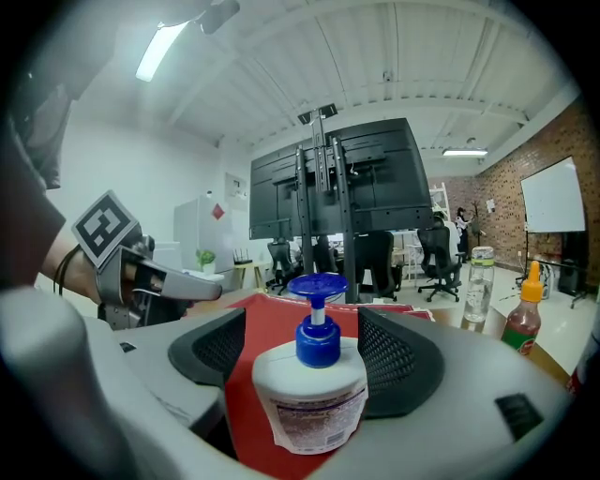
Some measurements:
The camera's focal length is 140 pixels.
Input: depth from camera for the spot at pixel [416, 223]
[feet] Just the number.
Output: 1.9
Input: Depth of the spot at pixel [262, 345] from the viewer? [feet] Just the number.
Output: 0.9
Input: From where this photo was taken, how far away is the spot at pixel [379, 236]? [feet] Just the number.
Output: 4.1
